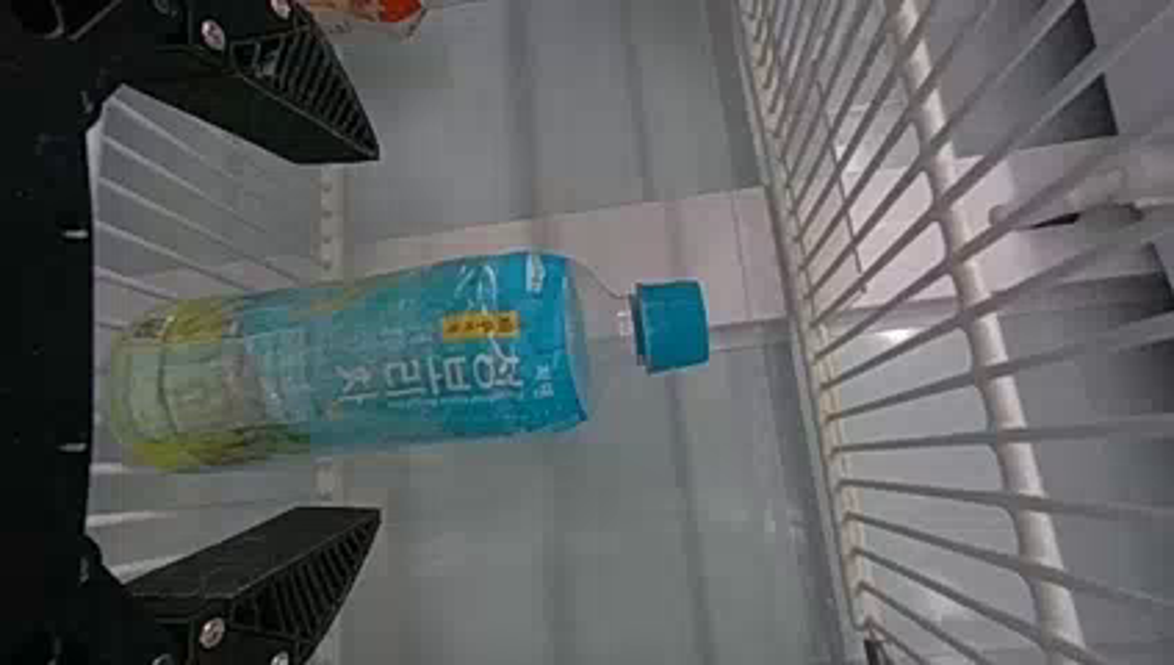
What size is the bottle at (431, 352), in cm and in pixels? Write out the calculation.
True size ≈ 20.2 cm
Edges: (112, 387), (704, 324)
Size in the image = √((704 - 112)² + (387 - 324)²) = 595 px
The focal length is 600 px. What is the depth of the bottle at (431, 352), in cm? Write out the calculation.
Distance from the camera = focal length × true size / size in the image = 600 × 20.2 / 595 = 20.4 cm
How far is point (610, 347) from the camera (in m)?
0.208
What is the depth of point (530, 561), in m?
0.348
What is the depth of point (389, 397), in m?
0.197
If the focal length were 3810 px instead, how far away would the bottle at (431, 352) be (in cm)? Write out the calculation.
Distance from the camera = focal length × true size / size in the image = 3810 × 20.2 / 595 = 129.3 cm
